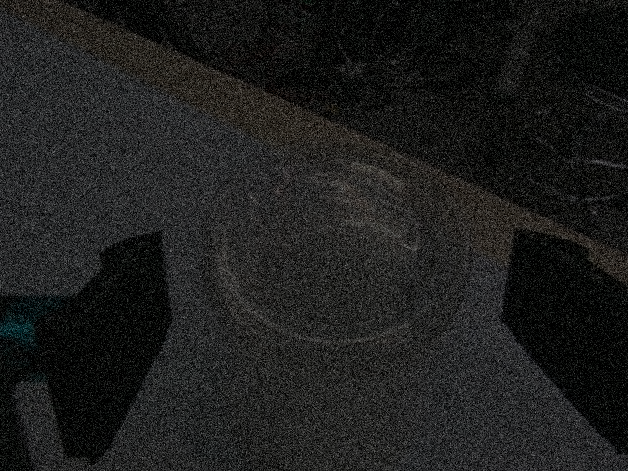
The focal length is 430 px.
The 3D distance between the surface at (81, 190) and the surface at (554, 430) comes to 35.1 cm.
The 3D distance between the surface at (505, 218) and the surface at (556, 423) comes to 15.1 cm.
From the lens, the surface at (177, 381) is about 24.1 cm away.
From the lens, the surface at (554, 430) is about 23.5 cm away.
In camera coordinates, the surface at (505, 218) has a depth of 33.4 cm.
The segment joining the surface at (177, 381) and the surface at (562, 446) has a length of 21.1 cm.
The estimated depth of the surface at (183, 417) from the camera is 23.0 cm.
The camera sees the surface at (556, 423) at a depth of 23.7 cm.
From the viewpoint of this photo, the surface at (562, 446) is 23.1 cm away.
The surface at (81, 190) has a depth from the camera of 32.1 cm.
